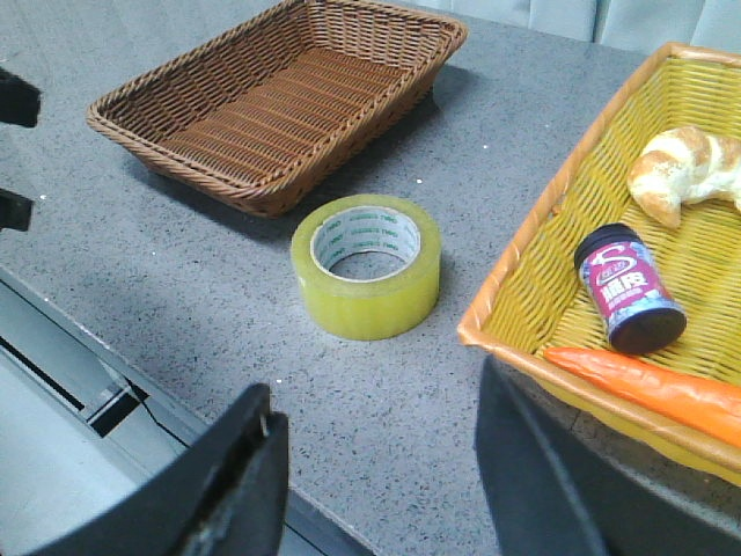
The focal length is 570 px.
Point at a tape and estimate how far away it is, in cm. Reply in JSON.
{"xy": [379, 307], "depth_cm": 38.9}
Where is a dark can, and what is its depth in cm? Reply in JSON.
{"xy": [616, 266], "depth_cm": 37.5}
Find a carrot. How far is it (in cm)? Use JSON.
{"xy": [706, 404], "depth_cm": 31.5}
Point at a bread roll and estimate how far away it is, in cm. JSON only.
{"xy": [688, 165], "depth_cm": 44.3}
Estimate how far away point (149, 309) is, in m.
0.45
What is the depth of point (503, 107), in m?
0.62
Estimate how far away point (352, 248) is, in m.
0.47
